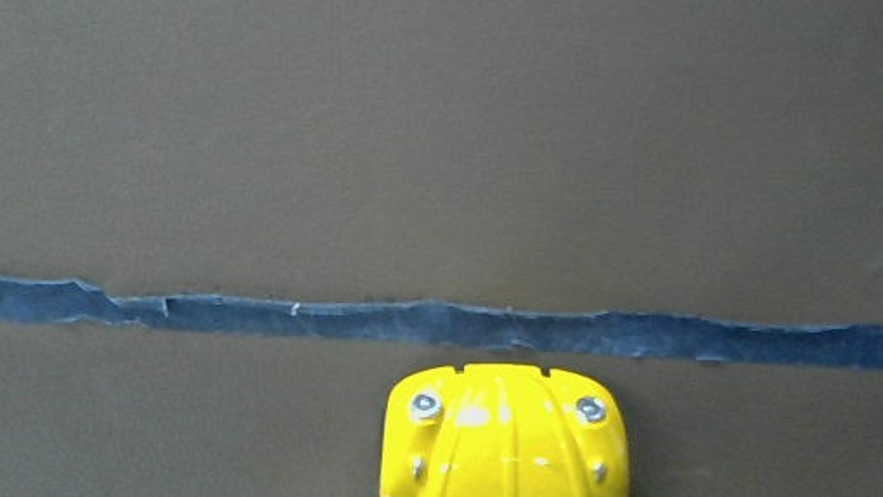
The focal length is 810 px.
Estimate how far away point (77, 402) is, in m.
0.165
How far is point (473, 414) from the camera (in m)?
0.146
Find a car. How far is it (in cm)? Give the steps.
Pixel: (499, 452)
Edges: (381, 453), (629, 453)
Size in the image = 629 - 381 = 248 px
Physical size: about 4.6 cm
Distance = focal length * physical size / size in the image = 810 * 4.6 / 248 = 15.0 cm
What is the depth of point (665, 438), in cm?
17.0
